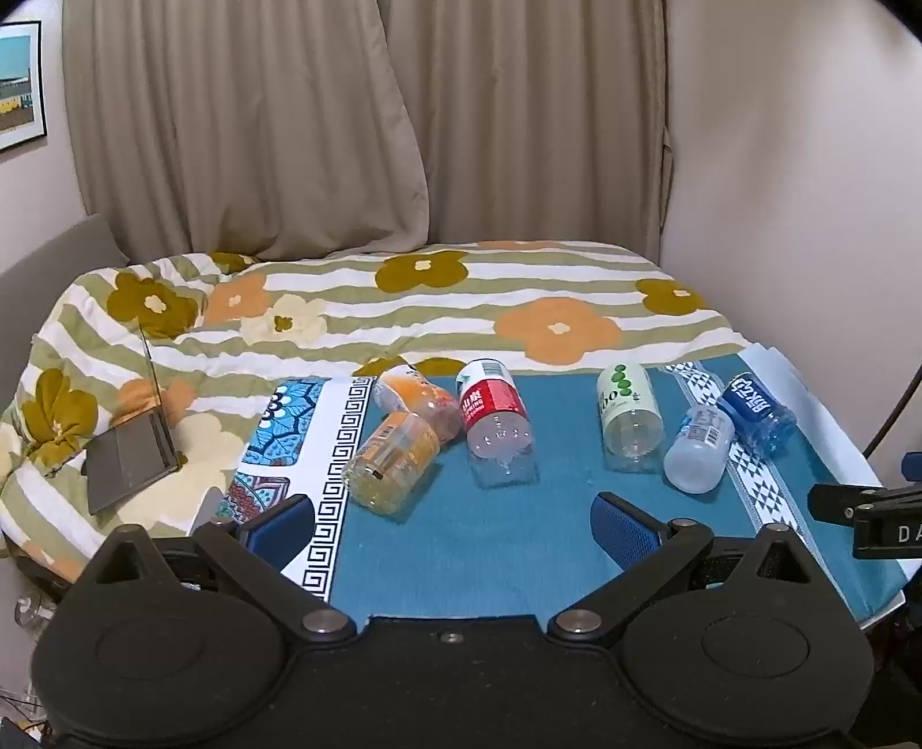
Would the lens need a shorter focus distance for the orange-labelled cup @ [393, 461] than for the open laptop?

yes

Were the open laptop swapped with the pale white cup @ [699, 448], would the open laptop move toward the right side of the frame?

yes

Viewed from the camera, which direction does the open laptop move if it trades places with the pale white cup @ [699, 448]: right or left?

right

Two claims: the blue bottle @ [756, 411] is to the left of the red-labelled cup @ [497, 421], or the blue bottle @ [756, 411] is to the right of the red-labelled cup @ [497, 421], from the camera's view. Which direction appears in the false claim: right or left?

left

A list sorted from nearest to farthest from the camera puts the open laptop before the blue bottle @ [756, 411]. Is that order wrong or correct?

wrong

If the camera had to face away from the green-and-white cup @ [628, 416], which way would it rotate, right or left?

left

